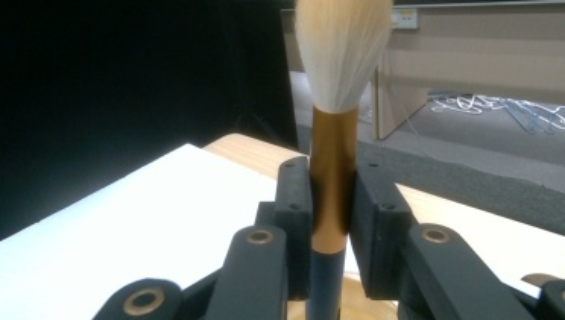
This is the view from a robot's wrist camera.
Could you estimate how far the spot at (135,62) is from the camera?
The depth is 89 cm.

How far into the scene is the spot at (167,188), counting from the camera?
49 cm, roughly.

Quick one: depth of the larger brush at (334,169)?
Roughly 9 cm from the viewpoint.

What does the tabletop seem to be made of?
It seems to be made of light-coloured wood or wood laminate.

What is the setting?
It is an indoor room with a light wood-toned table, a grey floor and some loose cables in the background.

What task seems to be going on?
Gripping or moving a brush.

